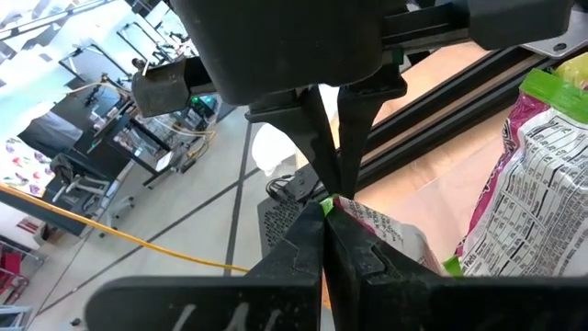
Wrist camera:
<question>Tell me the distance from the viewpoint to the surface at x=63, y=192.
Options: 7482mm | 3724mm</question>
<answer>3724mm</answer>
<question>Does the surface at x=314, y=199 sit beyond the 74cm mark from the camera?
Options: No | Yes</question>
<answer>No</answer>
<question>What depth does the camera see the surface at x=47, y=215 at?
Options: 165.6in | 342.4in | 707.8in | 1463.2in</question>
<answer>165.6in</answer>
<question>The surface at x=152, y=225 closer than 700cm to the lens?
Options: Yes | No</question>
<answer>Yes</answer>
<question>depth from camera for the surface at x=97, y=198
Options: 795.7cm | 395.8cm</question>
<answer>395.8cm</answer>
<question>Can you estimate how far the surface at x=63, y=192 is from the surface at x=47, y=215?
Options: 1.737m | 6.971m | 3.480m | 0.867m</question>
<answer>0.867m</answer>
